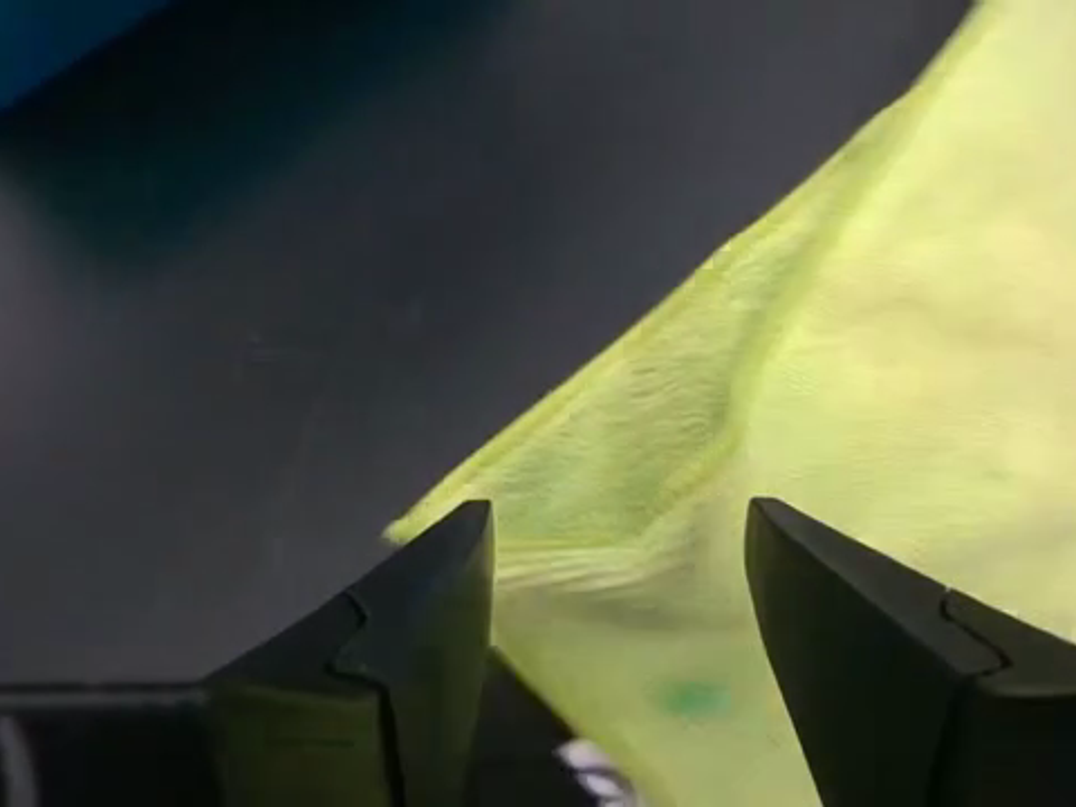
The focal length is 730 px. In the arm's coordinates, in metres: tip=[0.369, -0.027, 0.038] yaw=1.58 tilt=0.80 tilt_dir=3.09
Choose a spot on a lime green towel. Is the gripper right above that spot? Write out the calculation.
Lime green towel: pixel (947, 362)
Where the gripper would land: (593, 600)
Offset right in the picture ≈ 0.087 m
Offset up in the picture ≈ 0.056 m
Picture right, in the arm's axes = (cos(yaw), sin(yaw)) = (cos(1.58), sin(1.58)) = (-0.009, 1.000)
Picture up, in the arm's axes = (-sin(yaw), cos(yaw)) = (-1.000, -0.009)
Move = offset right · picture right + offset up · picture up = 0.087 · (-0.009, 1.000) + 0.056 · (-1.000, -0.009) = (-0.057, 0.086) m
Target = tip + move = (0.369, -0.027) + (-0.057, 0.086) = (0.312, 0.059) m
Length of the move = √((-0.057)² + 0.086²) = 0.103 m
Lined up (within 0.02 m)? 0.103 ≥ 0.02, so no
